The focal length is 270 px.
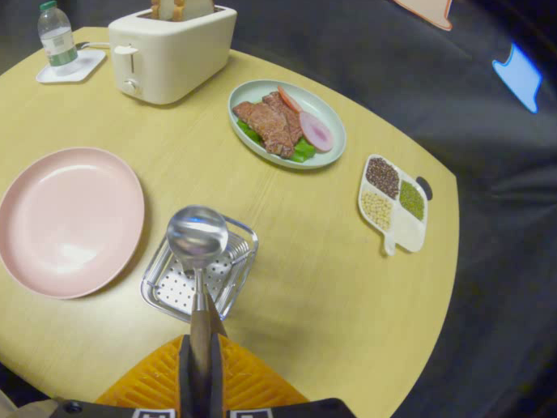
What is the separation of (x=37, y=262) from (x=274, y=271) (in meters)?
0.302

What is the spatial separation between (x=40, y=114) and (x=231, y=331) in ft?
1.669

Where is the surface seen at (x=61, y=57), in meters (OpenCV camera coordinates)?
(-0.374, -0.363, 0.297)

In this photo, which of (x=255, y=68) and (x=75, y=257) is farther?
(x=255, y=68)

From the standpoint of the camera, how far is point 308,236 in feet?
1.181

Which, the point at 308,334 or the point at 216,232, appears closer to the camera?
the point at 216,232

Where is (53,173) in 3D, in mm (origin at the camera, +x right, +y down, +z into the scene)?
(-293, -65, 259)

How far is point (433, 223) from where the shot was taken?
0.475m

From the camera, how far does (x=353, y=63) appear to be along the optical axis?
0.552 metres

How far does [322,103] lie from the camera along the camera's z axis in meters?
0.464

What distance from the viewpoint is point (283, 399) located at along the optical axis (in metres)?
0.074

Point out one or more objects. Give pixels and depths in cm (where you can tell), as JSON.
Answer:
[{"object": "wire cutlery holder", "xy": [241, 256]}, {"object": "empty pink plate", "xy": [70, 222], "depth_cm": 25.2}, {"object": "shiny metal spoon", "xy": [197, 239], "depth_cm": 17.9}]

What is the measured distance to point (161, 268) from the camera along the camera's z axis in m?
0.257

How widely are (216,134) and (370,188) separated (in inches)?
10.23

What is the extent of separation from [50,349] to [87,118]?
0.402 meters

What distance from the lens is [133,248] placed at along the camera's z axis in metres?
0.252

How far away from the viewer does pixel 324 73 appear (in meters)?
0.610
